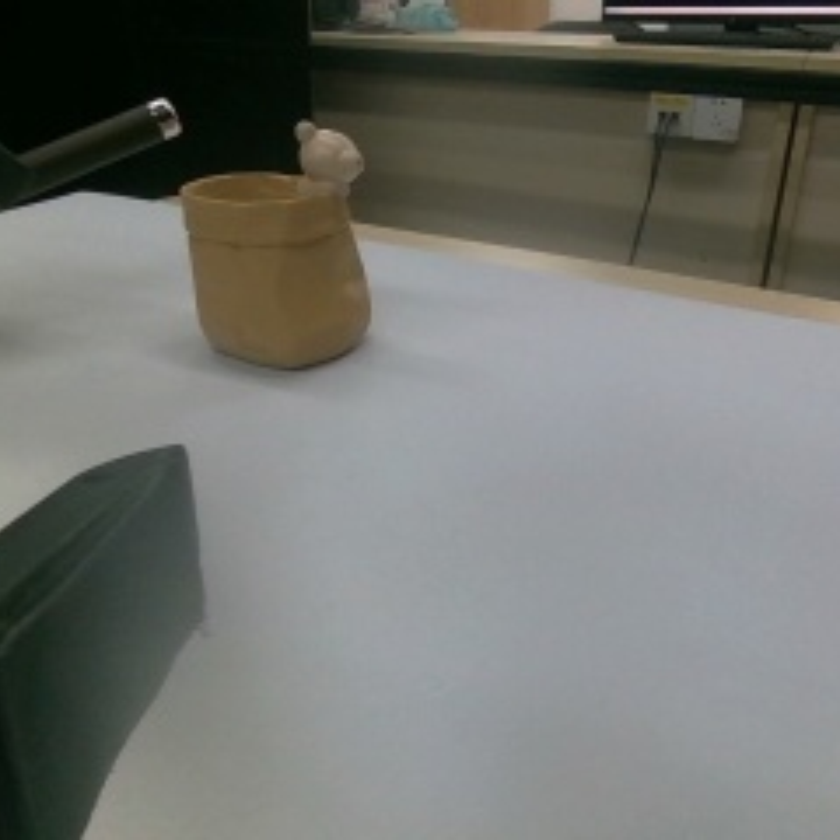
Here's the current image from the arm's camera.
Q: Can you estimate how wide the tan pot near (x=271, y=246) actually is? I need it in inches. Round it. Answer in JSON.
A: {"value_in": 3}
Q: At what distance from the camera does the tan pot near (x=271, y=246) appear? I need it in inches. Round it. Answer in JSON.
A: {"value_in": 13}
